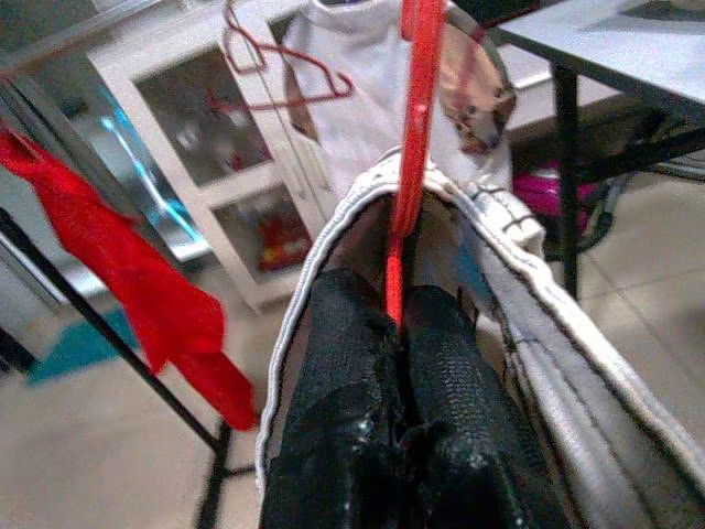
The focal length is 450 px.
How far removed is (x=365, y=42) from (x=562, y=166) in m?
0.345

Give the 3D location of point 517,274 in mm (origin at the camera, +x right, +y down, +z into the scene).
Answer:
(34, 3, 89)

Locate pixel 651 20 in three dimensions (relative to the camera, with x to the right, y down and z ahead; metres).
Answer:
(0.283, -0.223, 0.412)

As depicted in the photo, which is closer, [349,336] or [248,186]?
[349,336]

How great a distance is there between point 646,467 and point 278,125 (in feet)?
3.721

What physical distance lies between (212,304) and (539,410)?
705 mm

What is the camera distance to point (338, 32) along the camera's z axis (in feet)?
2.000

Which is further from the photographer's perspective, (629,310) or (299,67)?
(629,310)

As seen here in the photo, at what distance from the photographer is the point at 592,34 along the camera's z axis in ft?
1.449

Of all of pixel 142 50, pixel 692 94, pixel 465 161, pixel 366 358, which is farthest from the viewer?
pixel 142 50

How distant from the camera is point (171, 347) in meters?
0.730

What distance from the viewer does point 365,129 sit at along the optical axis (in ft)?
2.281

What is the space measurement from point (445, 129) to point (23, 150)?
0.628m

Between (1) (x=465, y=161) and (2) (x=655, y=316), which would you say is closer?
(1) (x=465, y=161)

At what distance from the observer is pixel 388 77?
606 millimetres

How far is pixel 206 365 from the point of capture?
82.1 cm

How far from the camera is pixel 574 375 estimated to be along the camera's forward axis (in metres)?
0.078

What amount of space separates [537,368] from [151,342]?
2.327 feet

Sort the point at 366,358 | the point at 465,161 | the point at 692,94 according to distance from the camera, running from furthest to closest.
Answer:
the point at 465,161, the point at 692,94, the point at 366,358

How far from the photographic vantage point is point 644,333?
3.263ft

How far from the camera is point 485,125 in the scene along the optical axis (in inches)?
20.85

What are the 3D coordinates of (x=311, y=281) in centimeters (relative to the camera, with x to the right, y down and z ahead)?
(-0.8, 0.5, 10.3)

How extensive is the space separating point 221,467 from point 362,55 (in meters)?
0.945
